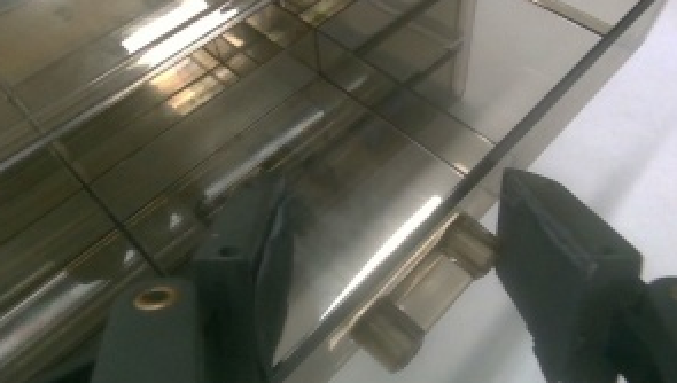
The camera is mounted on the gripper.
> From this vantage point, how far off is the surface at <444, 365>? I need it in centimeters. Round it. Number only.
17
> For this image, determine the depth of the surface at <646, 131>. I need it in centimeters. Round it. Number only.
22
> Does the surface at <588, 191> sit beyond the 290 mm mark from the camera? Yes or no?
no
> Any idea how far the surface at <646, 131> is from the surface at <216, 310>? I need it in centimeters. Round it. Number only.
22
